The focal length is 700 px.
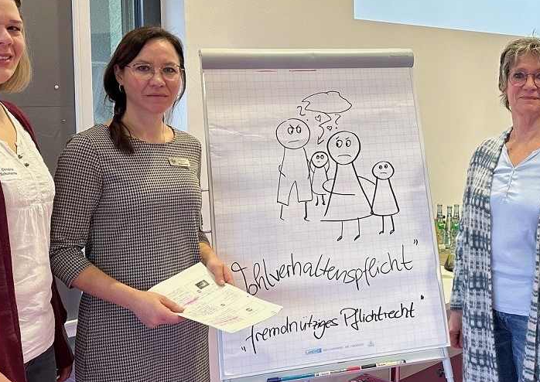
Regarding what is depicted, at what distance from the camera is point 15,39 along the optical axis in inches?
55.2

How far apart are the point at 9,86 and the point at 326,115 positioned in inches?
32.2

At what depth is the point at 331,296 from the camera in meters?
1.87

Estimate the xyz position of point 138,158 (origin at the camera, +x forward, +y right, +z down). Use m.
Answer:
(1.67, -0.30, -0.07)

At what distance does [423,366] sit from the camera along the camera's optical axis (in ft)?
11.6

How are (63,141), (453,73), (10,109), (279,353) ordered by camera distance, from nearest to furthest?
(10,109)
(279,353)
(63,141)
(453,73)

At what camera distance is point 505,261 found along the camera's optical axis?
1781mm

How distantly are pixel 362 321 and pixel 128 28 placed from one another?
52.9 inches

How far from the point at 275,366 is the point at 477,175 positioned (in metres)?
0.76

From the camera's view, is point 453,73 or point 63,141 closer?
point 63,141

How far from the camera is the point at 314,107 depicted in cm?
195

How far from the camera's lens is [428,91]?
3.24 m

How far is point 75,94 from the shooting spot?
2367 mm

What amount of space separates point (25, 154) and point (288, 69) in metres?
0.78

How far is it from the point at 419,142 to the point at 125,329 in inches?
37.7

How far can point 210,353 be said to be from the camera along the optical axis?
2.58m

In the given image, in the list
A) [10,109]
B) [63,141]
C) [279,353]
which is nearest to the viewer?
[10,109]

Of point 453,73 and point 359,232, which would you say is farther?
point 453,73

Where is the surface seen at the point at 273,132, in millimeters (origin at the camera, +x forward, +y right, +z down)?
(1908, 11, -159)

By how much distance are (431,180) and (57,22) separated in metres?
1.85

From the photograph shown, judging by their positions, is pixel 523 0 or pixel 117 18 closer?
pixel 117 18

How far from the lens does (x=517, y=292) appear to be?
177cm

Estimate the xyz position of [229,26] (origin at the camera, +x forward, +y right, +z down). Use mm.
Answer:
(2553, -144, -594)
